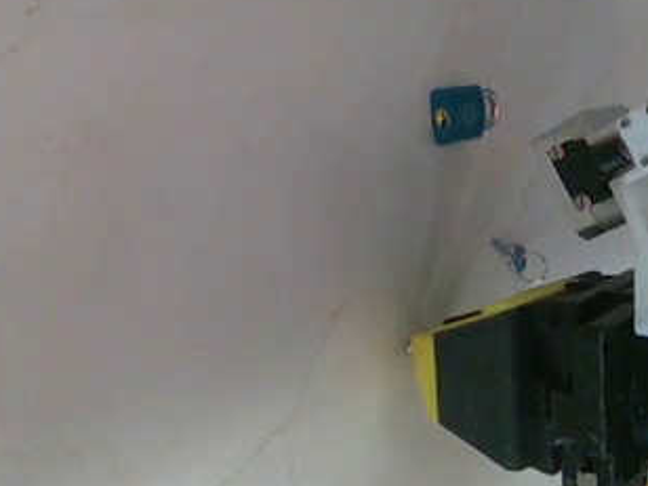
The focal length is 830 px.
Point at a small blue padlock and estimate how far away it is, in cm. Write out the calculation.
Location: (463, 114)
Opposite edges: (462, 88), (467, 140)
Span in the image = √((467 - 462)² + (140 - 88)²) = 52 px
Actual span ≈ 2.3 cm
Distance = focal length × actual span / span in the image = 830 × 2.3 / 52 = 36.7 cm
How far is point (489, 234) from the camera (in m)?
0.39
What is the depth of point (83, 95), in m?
0.26
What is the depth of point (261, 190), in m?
0.30
